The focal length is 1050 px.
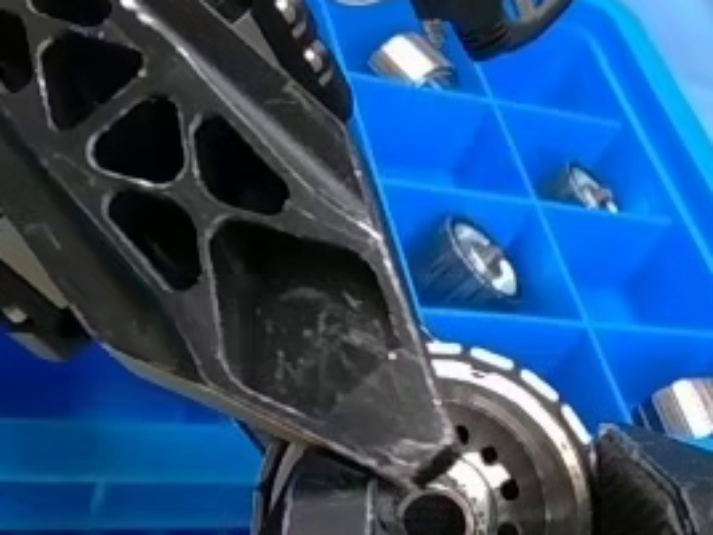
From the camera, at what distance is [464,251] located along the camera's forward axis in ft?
1.037

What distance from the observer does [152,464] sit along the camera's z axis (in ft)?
0.654

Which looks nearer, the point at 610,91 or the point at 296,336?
the point at 296,336

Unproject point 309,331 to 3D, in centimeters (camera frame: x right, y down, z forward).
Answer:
(-0.4, 0.6, 9.3)

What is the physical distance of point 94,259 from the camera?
100mm

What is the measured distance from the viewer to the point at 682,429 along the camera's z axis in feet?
0.959

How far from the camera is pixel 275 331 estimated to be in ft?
0.309

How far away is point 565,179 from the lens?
361mm

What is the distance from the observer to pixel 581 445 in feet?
0.334

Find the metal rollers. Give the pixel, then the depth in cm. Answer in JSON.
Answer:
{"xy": [466, 512], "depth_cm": 10.3}

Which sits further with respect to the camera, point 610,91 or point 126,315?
point 610,91

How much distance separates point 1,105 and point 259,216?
1.24 inches

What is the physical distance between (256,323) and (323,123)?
20mm

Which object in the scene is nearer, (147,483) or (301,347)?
(301,347)

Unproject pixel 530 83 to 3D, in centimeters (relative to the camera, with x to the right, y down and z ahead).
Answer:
(6.7, -6.8, 40.8)

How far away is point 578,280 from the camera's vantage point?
35.4 centimetres

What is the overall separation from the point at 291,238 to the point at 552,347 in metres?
0.219

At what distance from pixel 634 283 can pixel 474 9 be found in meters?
0.195
